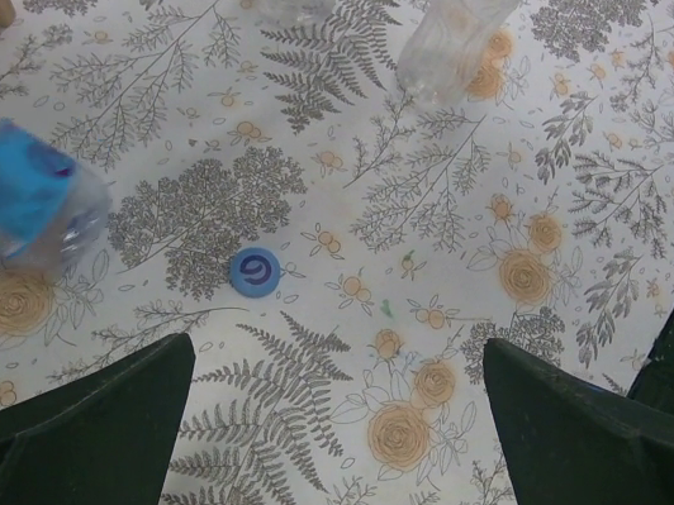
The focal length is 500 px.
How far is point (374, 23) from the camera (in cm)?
39.2
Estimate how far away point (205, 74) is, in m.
0.35
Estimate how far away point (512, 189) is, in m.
0.38
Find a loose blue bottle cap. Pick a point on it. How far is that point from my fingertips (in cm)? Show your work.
Where the fingertips would meet: at (336, 348), depth ≈ 14.9 cm
Loose blue bottle cap: at (255, 271), depth ≈ 30.5 cm
Forward = object depth - fingertip depth = 30.5 - 14.9 = 15.6 cm
Right of the fingertips ≈ -5.1 cm
Down from the fingertips ≈ -2.8 cm
Straight-line distance = √(forward² + right² + down²) = √(15.6² + (-5.1)² + (-2.8)²) = 16.6 cm
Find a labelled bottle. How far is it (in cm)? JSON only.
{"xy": [15, 195], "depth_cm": 22.1}
